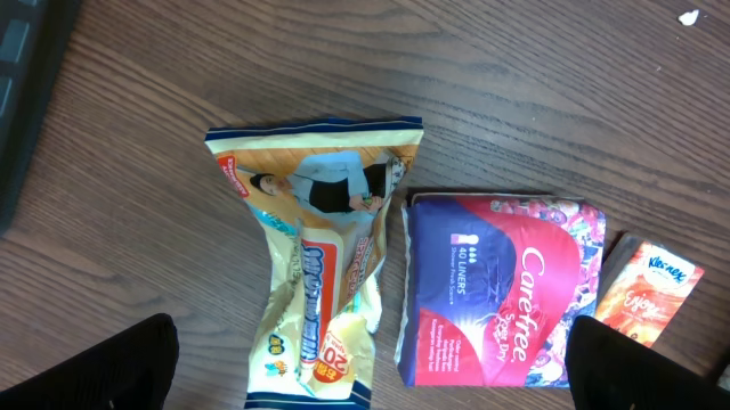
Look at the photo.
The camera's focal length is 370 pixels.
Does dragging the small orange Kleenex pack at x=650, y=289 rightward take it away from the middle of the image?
Yes.
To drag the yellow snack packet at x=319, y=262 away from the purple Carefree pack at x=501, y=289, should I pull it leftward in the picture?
Yes.
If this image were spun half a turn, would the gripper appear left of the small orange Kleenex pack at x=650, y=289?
No.
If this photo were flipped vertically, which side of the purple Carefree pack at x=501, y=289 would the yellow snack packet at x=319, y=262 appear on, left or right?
Left.
